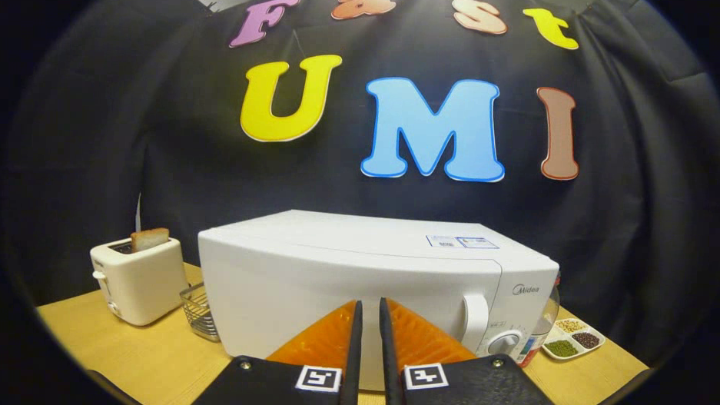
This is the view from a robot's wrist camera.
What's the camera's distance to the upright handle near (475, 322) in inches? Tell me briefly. 6.7 in.
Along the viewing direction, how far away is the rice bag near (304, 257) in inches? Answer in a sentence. There isn't a rice bag in this view.
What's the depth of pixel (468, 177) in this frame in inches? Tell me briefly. Approximately 20.8 in.
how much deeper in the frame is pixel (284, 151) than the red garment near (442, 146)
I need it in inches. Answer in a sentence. No red garment in view, so I can't say.
